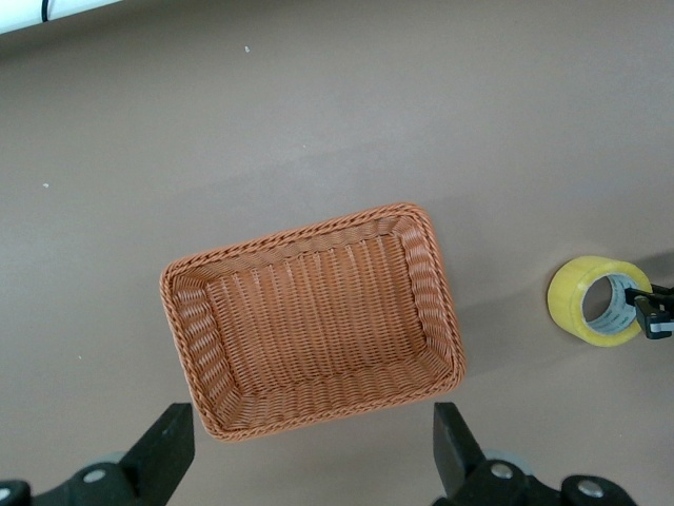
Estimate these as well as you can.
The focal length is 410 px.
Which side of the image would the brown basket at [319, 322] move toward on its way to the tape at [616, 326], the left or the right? Right.
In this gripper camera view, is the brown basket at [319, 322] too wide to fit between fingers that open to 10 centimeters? Yes.
